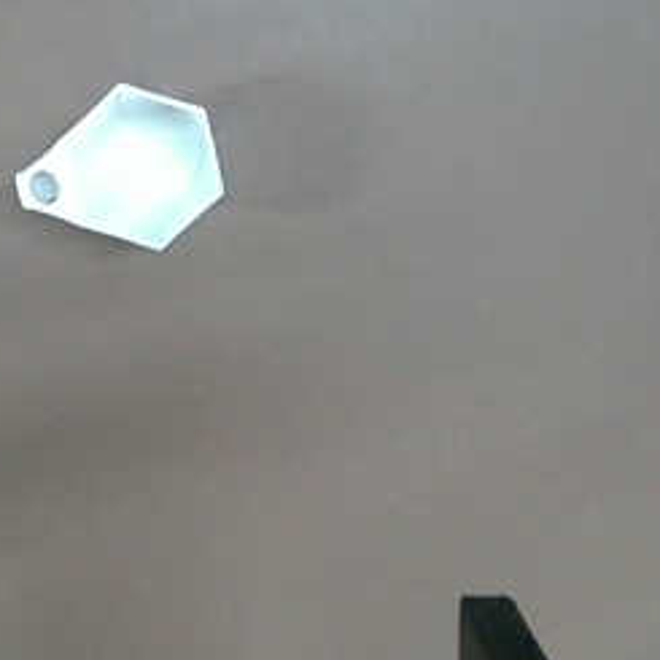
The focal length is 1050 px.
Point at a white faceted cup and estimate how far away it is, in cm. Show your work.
Pixel: (125, 171)
Edges: (56, 141), (221, 193)
Apparent span = sqrt((221 - 56)^2 + (193 - 141)^2) = 173 px
Physical span ≈ 9.8 cm
Depth = focal length * physical span / apparent span = 1050 * 9.8 / 173 = 59.5 cm
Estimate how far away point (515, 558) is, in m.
0.665
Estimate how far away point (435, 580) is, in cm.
67.0
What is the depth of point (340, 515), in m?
0.664
